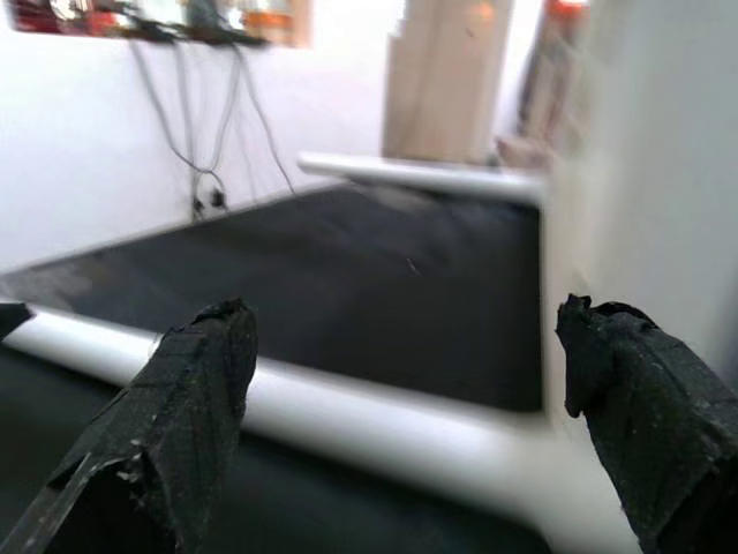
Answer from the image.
closest between pixel x=439, y=225 and the leg @ x=381, y=427:
The leg @ x=381, y=427.
direct distance pixel x=97, y=444–the leg @ x=381, y=427:
199 mm.
deeper of pixel x=97, y=444 and pixel x=471, y=283:
Pixel x=471, y=283.
pixel x=396, y=215 z distance from camera:
591 mm.
camera-to-pixel x=616, y=432 distance:
81 mm.
camera distance difference pixel x=68, y=319 vs pixel x=242, y=309:
231 mm.
